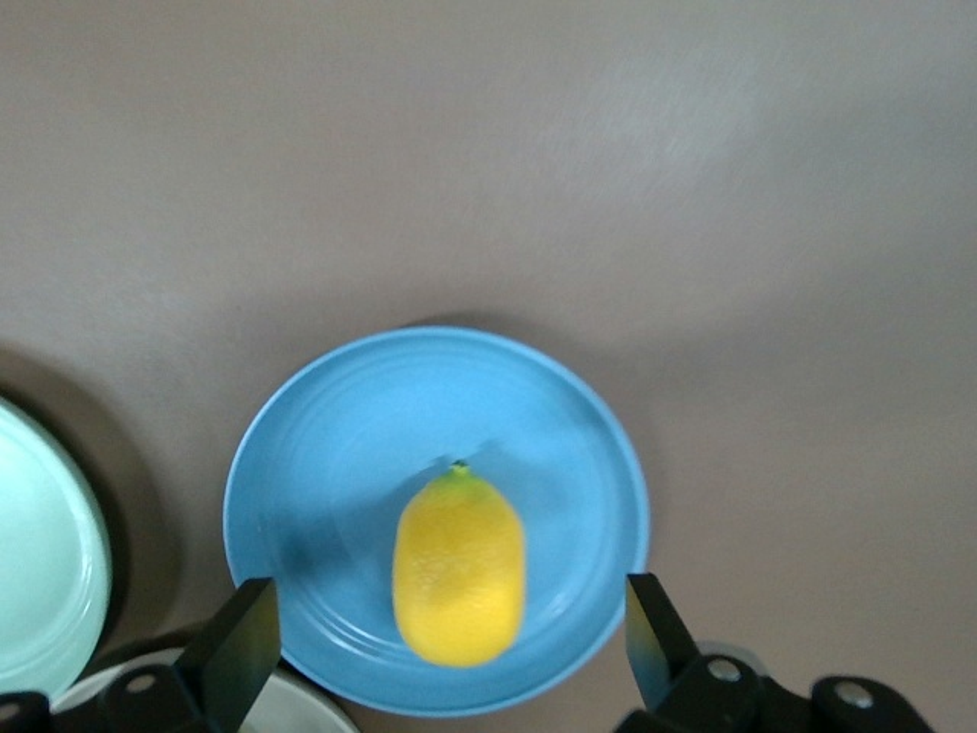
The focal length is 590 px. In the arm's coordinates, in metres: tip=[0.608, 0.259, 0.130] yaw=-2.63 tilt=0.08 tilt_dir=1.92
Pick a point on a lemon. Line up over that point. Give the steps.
Lemon: at (460, 553)
Spot straight below the gripper: (470, 445)
Error right in the picture: about -0.003 m
Error up in the picture: about -0.027 m
Picture right, in the arm's axes = (cos(yaw), sin(yaw)) = (cos(-2.63), sin(-2.63)) = (-0.872, -0.490)
Picture up, in the arm's axes = (-sin(yaw), cos(yaw)) = (0.490, -0.872)
Move = error right * picture right + error up * picture up = -0.003 * (-0.872, -0.490) + (-0.027) * (0.490, -0.872) = (-0.011, 0.025) m
Goal = tip + move = (0.608, 0.259) + (-0.011, 0.025) = (0.597, 0.284) m
Length of the move = sqrt((-0.011)^2 + 0.025^2) = 0.027 m
Lined up before the move (within 0.02 m)? 0.027 >= 0.02, so no
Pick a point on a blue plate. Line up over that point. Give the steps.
Blue plate: at (377, 416)
Spot straight below the gripper: (470, 445)
Error right in the picture: about -0.043 m
Error up in the picture: about 0.016 m
Picture right, in the arm's axes = (cos(yaw), sin(yaw)) = (cos(-2.63), sin(-2.63)) = (-0.872, -0.490)
Picture up, in the arm's axes = (-sin(yaw), cos(yaw)) = (0.490, -0.872)
Move = error right * picture right + error up * picture up = -0.043 * (-0.872, -0.490) + 0.016 * (0.490, -0.872) = (0.045, 0.007) m
Goal = tip + move = (0.608, 0.259) + (0.045, 0.007) = (0.653, 0.266) m
Length of the move = sqrt(0.045^2 + 0.007^2) = 0.046 m
Lined up before the move (within 0.02 m)? 0.046 >= 0.02, so no
